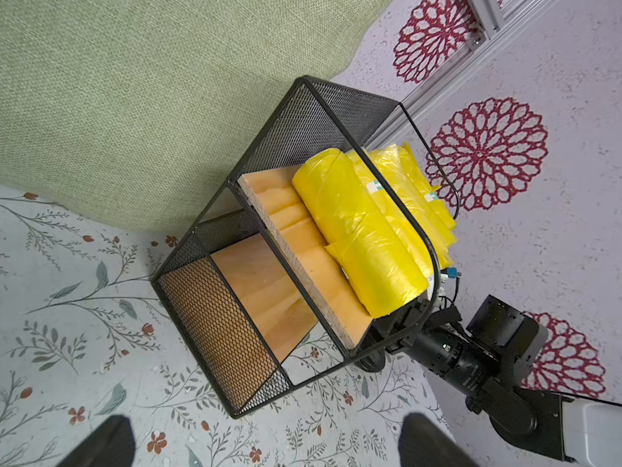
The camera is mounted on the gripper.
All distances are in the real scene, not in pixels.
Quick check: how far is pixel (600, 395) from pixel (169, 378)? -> 65.1 centimetres
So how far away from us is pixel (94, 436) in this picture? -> 7.7 centimetres
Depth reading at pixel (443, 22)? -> 61.8 centimetres
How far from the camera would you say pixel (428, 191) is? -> 43.8 centimetres
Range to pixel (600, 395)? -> 55.4 centimetres
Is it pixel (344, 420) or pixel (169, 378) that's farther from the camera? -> pixel (344, 420)
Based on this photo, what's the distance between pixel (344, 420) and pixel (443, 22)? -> 63.9 centimetres
